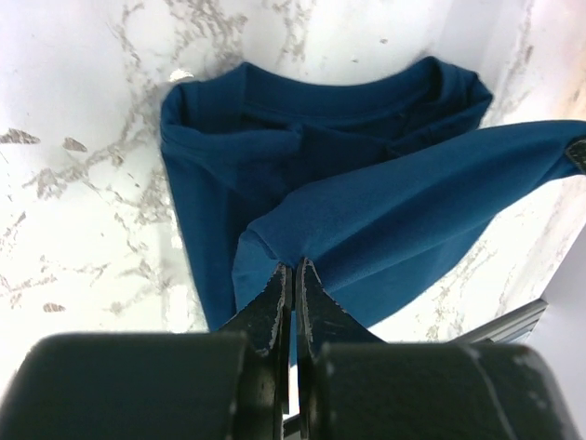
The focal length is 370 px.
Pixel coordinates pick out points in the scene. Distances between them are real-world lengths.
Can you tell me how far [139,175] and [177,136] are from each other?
0.101 ft

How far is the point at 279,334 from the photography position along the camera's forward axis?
77 mm

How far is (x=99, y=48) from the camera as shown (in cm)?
14.8

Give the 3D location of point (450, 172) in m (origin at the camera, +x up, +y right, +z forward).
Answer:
(0.025, 0.083, 0.189)

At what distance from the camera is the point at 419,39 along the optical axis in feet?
0.756

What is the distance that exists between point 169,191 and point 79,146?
46 mm

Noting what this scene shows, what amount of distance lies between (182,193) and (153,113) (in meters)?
0.042

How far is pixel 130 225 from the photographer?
7.56 inches

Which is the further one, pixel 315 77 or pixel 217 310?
pixel 217 310

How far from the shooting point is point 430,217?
0.611 feet

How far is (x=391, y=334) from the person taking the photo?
0.422 metres

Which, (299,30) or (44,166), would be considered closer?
(44,166)

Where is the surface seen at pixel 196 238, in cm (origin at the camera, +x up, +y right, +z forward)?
(-1.0, -5.4, 20.6)

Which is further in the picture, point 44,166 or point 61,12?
point 44,166

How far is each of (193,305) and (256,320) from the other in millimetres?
171

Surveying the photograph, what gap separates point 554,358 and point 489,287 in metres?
0.399

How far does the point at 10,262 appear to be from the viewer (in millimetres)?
170

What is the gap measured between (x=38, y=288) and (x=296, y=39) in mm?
183

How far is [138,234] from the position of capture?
0.645ft

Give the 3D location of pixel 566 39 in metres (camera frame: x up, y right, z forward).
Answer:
(0.159, 0.240, 0.314)

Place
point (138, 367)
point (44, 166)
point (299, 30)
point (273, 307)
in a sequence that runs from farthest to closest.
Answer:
point (299, 30), point (44, 166), point (273, 307), point (138, 367)

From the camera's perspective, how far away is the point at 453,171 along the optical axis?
19.0 centimetres

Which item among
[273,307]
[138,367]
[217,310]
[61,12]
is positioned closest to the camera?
[138,367]
